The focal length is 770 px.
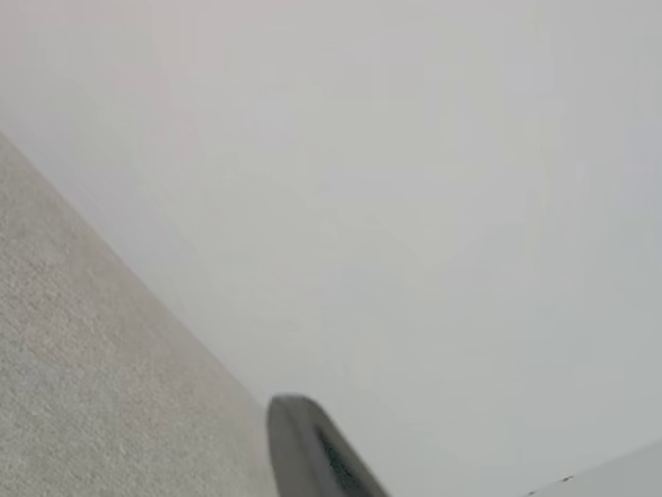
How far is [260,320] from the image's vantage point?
68.3 cm

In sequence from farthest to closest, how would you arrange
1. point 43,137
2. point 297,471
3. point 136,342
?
point 43,137
point 136,342
point 297,471

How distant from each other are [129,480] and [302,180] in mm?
360

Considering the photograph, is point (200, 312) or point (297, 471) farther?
point (200, 312)

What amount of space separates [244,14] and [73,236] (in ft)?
0.754

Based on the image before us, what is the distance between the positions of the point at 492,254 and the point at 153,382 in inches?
15.53

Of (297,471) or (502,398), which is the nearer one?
(297,471)

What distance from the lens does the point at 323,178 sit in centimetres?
62.1

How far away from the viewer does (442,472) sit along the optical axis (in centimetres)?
83.2

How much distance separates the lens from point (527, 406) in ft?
2.618

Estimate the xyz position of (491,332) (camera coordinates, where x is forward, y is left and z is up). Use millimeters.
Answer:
(738, -136, -76)

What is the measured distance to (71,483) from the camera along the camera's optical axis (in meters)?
0.261

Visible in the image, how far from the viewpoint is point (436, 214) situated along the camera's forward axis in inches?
25.98

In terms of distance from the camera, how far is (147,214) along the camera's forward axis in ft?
1.982

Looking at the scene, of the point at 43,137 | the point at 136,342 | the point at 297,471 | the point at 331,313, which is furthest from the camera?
the point at 331,313

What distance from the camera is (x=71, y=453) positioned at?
270 mm

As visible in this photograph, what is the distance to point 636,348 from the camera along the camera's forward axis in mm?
777

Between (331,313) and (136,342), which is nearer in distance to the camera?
(136,342)

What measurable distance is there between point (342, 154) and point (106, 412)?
35.0cm

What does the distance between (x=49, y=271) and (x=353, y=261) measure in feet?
1.180

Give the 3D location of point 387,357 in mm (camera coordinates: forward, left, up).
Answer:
(734, -49, -100)

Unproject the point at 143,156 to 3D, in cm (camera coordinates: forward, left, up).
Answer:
(57.7, 13.9, 7.0)

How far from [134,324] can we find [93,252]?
46mm
